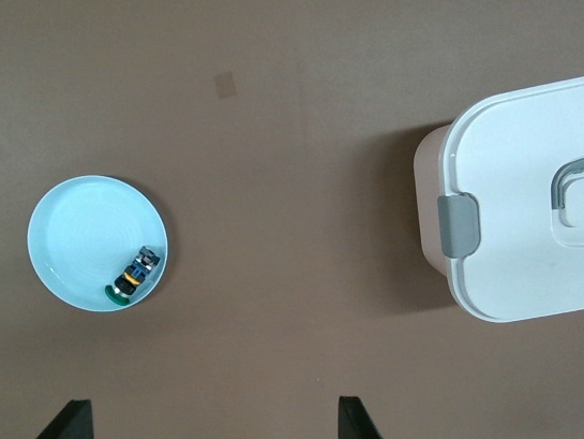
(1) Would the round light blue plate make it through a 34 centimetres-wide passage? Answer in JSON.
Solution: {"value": true}
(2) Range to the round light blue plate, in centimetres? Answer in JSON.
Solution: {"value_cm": 56.4}
